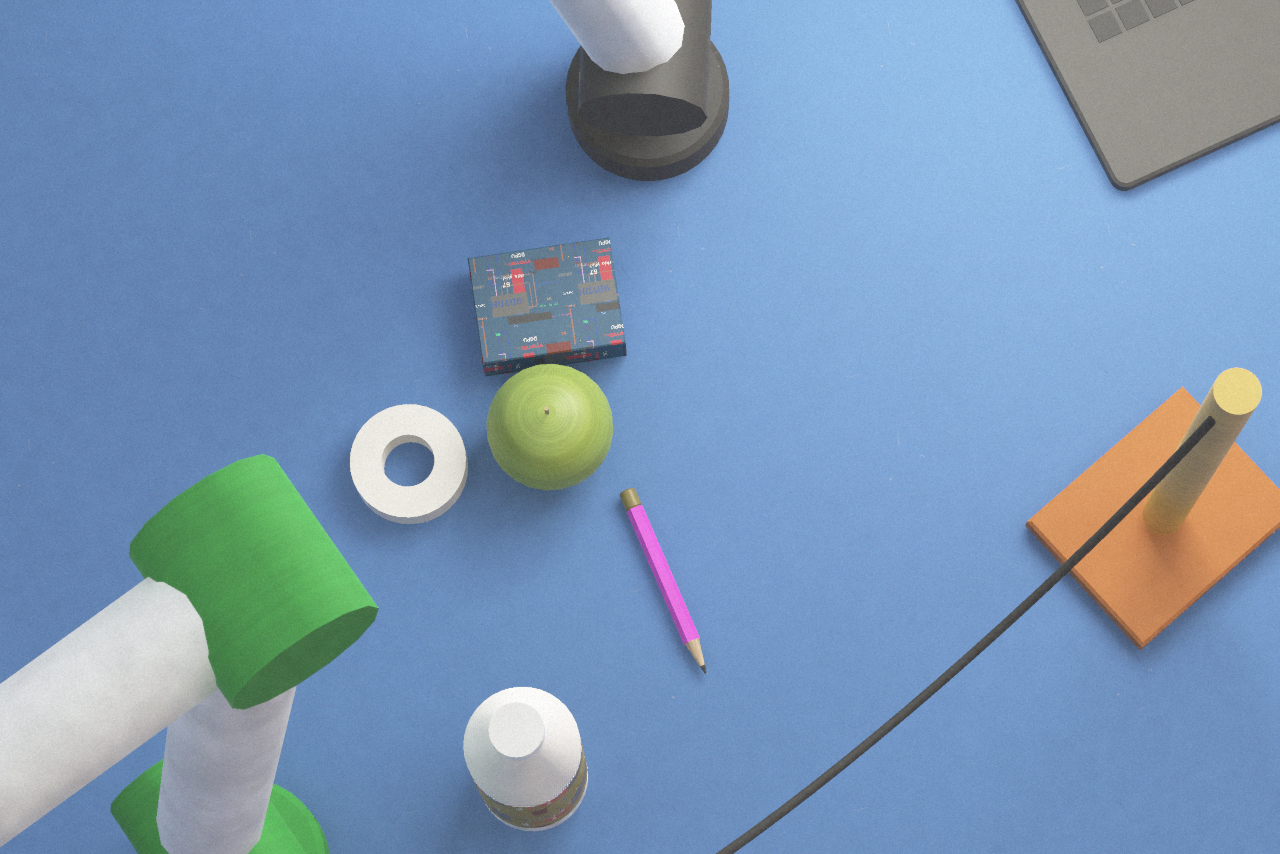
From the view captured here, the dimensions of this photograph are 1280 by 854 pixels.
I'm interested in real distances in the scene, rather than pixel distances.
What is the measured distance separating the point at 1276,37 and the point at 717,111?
350mm

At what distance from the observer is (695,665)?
6.573ft

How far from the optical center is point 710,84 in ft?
6.741

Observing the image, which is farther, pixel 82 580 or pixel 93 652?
pixel 82 580

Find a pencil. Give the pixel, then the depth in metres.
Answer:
[662, 574], 2.007 metres

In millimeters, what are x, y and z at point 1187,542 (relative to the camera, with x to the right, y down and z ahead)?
(325, 69, 2000)

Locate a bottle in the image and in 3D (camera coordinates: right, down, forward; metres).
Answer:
[526,758], at (-0.061, 0.179, 1.823)

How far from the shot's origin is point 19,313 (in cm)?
206.5

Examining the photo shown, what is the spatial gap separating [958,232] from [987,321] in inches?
2.32

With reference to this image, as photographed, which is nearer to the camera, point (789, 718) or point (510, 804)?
point (510, 804)

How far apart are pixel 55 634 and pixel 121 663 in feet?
2.062

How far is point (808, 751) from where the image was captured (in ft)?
6.527

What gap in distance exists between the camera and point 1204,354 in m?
2.043

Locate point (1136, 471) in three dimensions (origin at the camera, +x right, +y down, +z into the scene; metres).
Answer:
(0.296, 0.027, 2.011)

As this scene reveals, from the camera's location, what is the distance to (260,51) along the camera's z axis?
210.3 cm

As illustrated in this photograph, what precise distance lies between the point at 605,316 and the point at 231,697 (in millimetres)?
660

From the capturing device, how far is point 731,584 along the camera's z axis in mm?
2015

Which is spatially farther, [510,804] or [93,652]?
[510,804]

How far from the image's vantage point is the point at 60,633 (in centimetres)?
201.6
